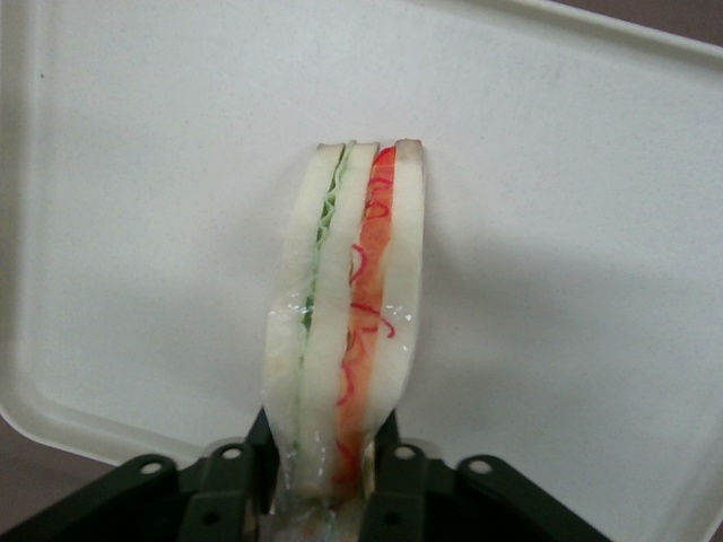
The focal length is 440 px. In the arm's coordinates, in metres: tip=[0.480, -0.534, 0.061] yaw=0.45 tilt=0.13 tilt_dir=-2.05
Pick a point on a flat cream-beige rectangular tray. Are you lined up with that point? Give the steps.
Flat cream-beige rectangular tray: pixel (588, 225)
Spot straight below the gripper: (332, 417)
Offset right in the image ~ 0.106 m
Offset up in the image ~ 0.065 m
Image right, in the arm's axes = (cos(yaw), sin(yaw)) = (cos(0.45), sin(0.45)) = (0.900, 0.435)
Image up, in the arm's axes = (-sin(yaw), cos(yaw)) = (-0.435, 0.900)
Move = offset right * image right + offset up * image up = 0.106 * (0.900, 0.435) + 0.065 * (-0.435, 0.900) = (0.067, 0.105) m
Goal = tip + move = (0.480, -0.534) + (0.067, 0.105) = (0.547, -0.429) m
Distance to move = sqrt(0.067**2 + 0.105**2) = 0.125 m
Lined up (within 0.02 m)? 0.125 >= 0.02, so no
